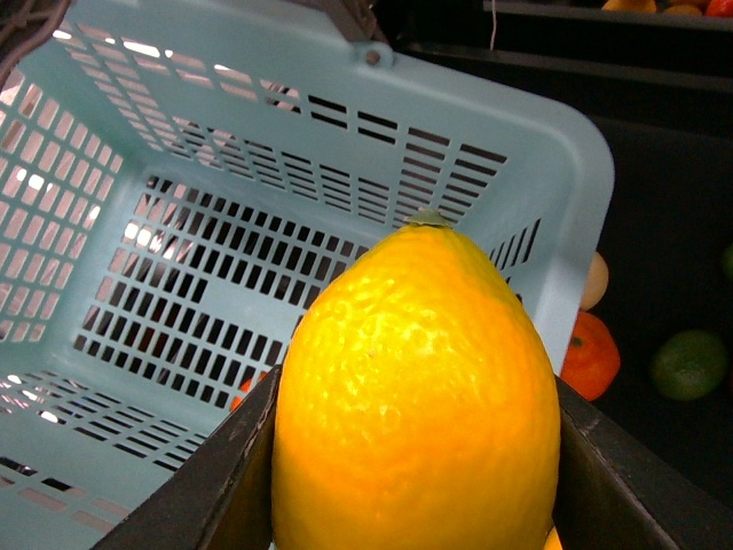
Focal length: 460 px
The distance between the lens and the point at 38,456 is 26.8 cm.
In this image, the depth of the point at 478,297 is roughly 7.8 cm.
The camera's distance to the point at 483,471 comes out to 6.7 cm.
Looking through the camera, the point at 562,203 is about 21.5 cm away.
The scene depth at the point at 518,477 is 6.9 cm.
